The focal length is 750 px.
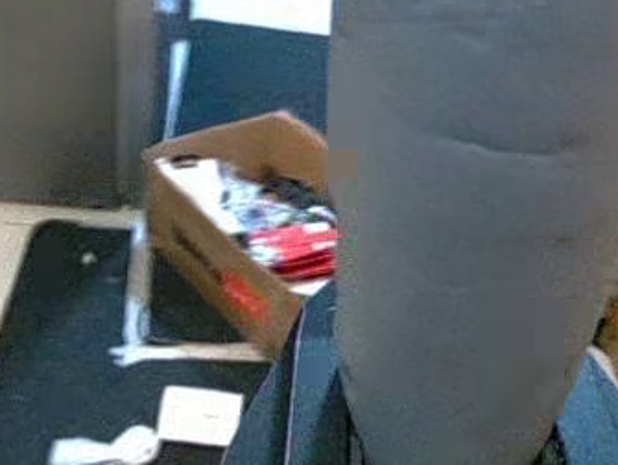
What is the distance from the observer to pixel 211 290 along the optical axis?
123.7cm

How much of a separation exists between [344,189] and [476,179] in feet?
0.04

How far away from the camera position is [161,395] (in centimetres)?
110.8

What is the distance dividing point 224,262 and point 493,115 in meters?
1.13

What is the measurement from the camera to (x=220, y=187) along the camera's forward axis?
1.32m

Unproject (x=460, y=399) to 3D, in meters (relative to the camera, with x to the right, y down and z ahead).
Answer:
(0.013, 0.014, 0.064)

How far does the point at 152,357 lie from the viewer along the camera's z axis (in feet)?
3.81

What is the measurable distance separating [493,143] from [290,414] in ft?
0.12

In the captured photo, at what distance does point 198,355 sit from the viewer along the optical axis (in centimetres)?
117.5

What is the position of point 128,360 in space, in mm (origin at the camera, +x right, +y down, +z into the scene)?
(-269, 191, 1149)

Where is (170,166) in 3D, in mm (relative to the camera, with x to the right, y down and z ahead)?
(-237, -113, 1306)

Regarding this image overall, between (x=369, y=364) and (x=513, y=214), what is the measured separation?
0.067 ft

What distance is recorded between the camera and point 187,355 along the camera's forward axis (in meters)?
1.17

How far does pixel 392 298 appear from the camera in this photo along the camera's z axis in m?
0.06

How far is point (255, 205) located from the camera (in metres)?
1.30

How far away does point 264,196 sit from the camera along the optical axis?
4.444ft
